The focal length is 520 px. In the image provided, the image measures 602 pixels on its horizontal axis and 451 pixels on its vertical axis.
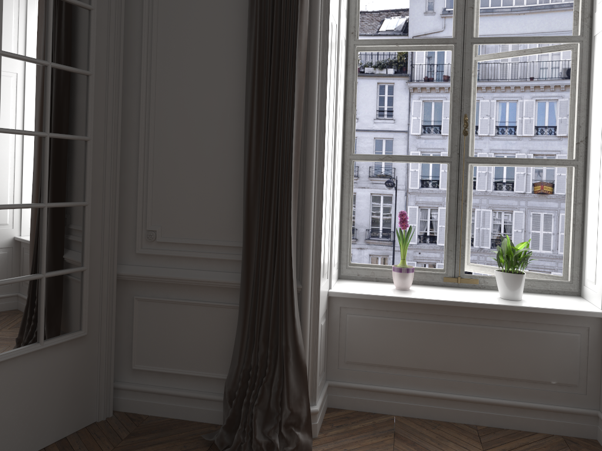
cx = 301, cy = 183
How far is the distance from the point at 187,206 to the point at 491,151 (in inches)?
163

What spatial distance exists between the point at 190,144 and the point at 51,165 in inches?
27.7

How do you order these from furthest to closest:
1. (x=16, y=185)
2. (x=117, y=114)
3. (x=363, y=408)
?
(x=363, y=408) → (x=117, y=114) → (x=16, y=185)

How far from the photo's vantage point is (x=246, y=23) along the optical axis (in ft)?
9.13

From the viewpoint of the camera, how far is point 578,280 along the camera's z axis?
3080mm

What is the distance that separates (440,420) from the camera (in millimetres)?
2922

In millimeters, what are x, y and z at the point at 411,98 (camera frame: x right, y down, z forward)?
(1295, -988, 6074)

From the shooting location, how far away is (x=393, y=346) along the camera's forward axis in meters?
2.99

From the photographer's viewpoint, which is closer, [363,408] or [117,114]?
[117,114]

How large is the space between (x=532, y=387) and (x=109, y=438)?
2.25 meters

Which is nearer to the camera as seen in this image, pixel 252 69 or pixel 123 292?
pixel 252 69

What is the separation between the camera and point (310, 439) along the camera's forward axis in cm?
251

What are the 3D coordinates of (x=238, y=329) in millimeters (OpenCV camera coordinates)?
(-325, 757, 2695)

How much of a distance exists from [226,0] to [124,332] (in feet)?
6.32

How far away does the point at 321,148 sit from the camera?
270cm

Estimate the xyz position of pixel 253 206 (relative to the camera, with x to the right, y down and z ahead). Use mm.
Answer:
(-246, 118, 2664)

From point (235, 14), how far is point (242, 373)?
6.20ft

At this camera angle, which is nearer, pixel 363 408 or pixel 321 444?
pixel 321 444

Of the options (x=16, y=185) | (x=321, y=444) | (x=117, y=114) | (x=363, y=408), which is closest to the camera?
(x=16, y=185)

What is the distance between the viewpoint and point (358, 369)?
303 cm

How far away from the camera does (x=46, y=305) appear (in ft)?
8.15

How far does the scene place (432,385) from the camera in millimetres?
2946

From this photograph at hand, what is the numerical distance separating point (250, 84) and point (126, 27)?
2.81 feet
